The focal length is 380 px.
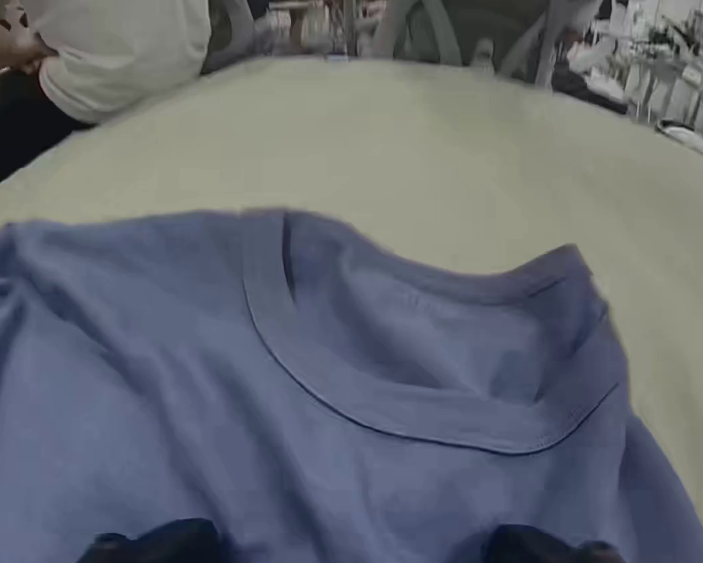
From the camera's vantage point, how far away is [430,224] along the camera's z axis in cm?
22.1

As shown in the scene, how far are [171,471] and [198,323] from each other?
0.246ft

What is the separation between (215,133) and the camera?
375 millimetres

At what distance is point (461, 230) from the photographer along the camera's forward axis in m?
0.217

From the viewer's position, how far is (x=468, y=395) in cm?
15.2

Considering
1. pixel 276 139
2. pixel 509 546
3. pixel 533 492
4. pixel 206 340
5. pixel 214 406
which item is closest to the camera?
pixel 509 546

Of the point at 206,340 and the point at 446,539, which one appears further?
the point at 206,340

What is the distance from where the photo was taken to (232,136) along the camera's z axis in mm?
363

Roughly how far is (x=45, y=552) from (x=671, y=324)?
32.4cm

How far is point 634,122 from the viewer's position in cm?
66.5

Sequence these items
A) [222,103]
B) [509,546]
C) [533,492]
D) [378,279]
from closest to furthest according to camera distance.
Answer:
[509,546]
[533,492]
[378,279]
[222,103]

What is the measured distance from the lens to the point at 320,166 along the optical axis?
0.941 feet

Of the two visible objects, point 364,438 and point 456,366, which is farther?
point 456,366

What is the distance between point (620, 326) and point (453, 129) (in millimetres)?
287

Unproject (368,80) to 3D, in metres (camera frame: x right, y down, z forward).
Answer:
(0.027, -0.336, 0.588)

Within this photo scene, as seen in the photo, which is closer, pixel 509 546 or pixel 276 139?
pixel 509 546

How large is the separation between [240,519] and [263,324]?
91 mm

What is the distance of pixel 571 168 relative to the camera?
32.5 centimetres

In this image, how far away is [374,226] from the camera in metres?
0.218

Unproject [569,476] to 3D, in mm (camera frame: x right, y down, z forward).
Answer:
(88, 73, 121)

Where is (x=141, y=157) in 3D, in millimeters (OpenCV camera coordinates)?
(-209, -134, 342)

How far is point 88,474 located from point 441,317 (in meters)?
0.180

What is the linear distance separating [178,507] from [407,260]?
157 millimetres
